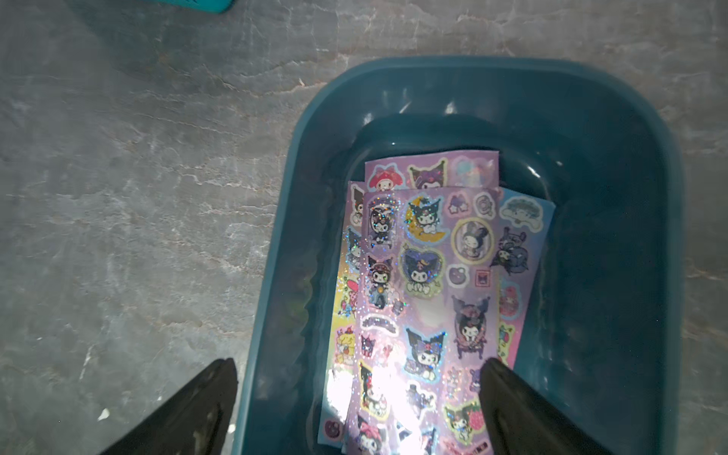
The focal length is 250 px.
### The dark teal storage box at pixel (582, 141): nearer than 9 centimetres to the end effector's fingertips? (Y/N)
N

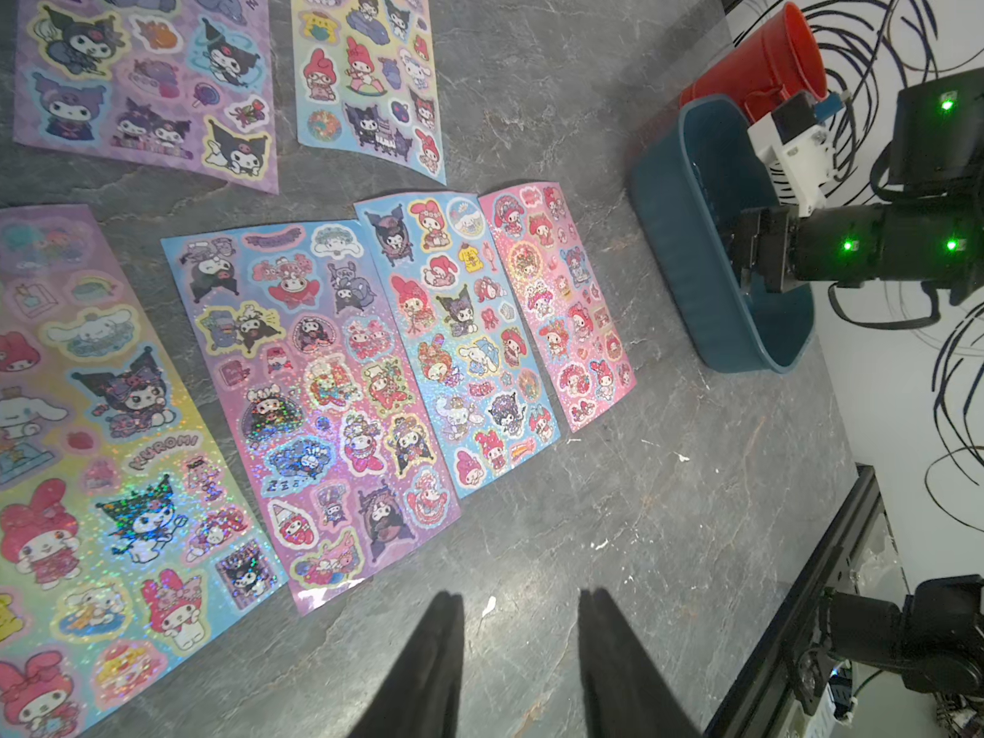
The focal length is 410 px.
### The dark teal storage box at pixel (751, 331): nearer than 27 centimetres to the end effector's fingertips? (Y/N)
N

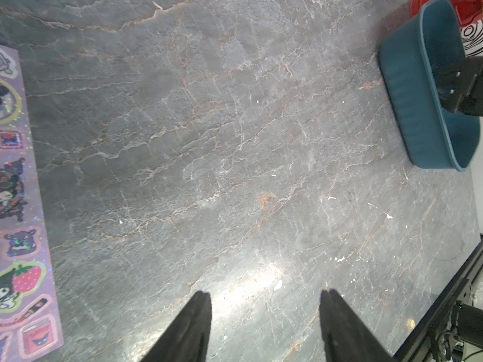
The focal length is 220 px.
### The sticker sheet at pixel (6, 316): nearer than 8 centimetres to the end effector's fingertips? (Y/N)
N

